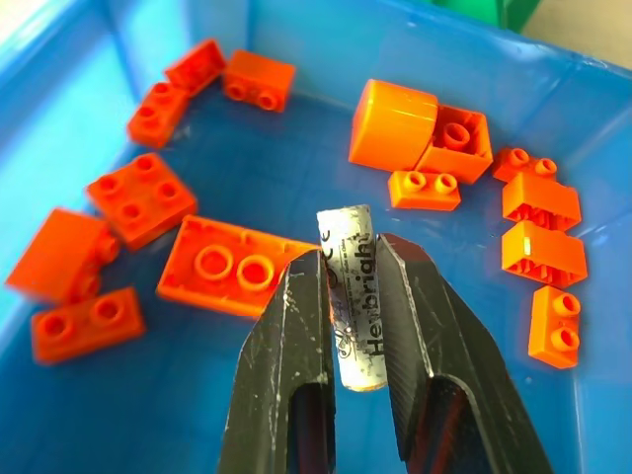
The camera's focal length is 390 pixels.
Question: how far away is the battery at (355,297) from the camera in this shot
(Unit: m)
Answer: The battery at (355,297) sits about 0.101 m away.

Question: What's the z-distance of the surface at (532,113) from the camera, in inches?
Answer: About 7.1 in.

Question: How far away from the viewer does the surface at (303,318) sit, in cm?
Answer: Estimated at 6.8 cm.

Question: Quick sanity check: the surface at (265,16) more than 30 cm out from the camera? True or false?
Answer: False.

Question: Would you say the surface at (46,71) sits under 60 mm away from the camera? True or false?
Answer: False.

